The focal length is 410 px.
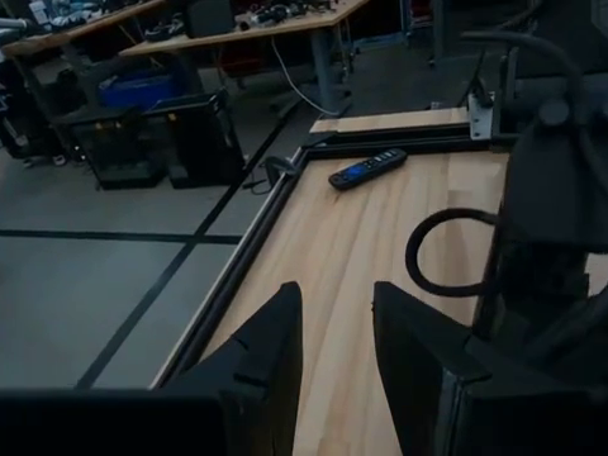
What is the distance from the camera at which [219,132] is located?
2430 mm

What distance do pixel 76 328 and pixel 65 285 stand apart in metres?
0.400

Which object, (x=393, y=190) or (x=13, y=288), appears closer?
(x=393, y=190)

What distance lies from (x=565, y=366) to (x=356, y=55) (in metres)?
4.333

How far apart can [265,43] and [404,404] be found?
11.039ft

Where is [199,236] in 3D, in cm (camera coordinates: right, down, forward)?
(-56.2, 4.4, 218.9)

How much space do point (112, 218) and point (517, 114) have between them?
2.672 meters

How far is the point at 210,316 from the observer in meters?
0.481

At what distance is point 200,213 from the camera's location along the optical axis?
239.0cm

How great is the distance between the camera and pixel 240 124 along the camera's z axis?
3400 mm

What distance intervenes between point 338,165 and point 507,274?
20.26 inches

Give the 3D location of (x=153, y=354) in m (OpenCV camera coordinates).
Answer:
(-0.588, 0.493, 1.580)

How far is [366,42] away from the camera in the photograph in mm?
3885

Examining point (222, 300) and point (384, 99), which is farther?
point (384, 99)

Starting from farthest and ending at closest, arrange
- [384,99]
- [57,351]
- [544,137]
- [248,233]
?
[384,99] > [57,351] > [248,233] > [544,137]

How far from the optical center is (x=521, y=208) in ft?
0.651

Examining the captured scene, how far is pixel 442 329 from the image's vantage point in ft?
0.250

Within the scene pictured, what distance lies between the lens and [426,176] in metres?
0.646

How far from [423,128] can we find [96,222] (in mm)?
2399

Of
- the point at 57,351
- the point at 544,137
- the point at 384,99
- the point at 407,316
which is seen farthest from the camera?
the point at 384,99

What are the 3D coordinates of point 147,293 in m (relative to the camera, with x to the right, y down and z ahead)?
(-0.734, 0.306, 1.896)

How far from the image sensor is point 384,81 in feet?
11.109

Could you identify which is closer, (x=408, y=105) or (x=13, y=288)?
(x=13, y=288)
